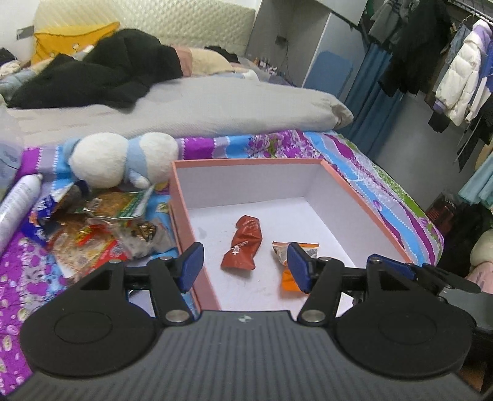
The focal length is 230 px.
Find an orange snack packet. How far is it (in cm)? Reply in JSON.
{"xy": [245, 244], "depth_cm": 39.0}
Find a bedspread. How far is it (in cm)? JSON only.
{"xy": [394, 208], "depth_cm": 64.9}
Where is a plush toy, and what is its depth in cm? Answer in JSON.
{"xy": [105, 159], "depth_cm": 35.3}
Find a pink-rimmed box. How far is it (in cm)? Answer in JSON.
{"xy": [300, 201], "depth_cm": 55.3}
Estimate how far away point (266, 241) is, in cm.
43.5
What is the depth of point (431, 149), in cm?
164.3
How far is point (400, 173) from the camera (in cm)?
200.6
